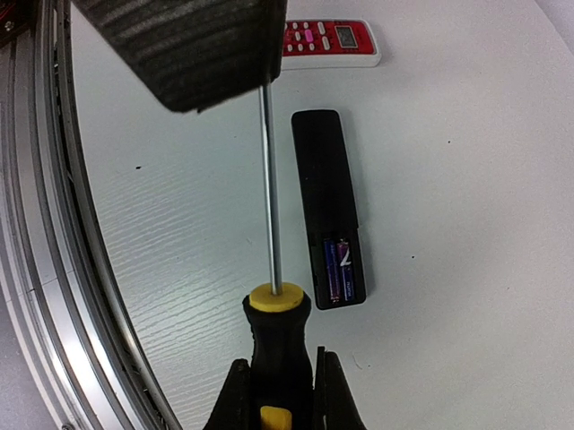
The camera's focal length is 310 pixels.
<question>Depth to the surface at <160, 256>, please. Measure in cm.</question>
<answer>I'd estimate 21.9 cm.</answer>
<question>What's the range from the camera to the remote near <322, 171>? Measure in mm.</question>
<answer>Looks like 223 mm.</answer>
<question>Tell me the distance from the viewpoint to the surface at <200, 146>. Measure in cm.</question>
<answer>23.4 cm, roughly.</answer>
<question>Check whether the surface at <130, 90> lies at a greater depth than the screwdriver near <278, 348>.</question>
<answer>yes</answer>
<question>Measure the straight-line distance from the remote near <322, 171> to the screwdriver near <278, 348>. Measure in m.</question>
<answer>That's roughly 0.165 m.</answer>
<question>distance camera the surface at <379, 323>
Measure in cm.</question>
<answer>22.0 cm from the camera.</answer>
